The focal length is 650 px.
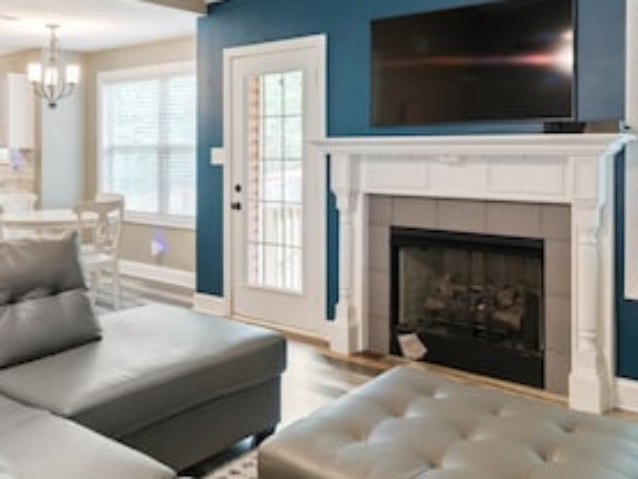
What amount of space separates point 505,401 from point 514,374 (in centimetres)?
174

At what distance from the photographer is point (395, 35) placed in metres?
4.04

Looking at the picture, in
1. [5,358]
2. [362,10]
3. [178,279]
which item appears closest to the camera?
[5,358]

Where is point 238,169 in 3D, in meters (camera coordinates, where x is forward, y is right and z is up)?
(5.02, -0.65, 0.56)

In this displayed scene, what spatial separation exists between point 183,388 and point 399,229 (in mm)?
2192

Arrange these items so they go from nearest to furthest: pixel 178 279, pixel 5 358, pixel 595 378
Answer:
pixel 5 358, pixel 595 378, pixel 178 279

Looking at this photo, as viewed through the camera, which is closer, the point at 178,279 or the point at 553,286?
the point at 553,286

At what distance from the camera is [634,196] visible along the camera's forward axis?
11.7 ft

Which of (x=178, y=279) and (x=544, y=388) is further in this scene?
(x=178, y=279)

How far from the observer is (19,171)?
6.91m

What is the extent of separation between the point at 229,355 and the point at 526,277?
2.05m

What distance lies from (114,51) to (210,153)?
230cm

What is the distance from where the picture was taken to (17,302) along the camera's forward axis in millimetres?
2455

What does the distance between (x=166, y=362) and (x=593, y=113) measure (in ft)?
8.33

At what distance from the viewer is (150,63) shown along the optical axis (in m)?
6.23

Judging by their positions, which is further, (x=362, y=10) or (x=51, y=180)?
(x=51, y=180)

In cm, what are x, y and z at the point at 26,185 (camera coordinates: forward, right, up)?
(683, -325, 59)

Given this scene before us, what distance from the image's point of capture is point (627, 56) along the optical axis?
11.3ft

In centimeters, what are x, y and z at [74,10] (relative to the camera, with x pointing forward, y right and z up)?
(461, -187, 175)

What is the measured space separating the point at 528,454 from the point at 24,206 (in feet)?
17.0

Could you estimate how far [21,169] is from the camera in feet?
22.5

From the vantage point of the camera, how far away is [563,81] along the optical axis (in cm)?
353

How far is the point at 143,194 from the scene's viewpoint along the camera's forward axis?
658 centimetres
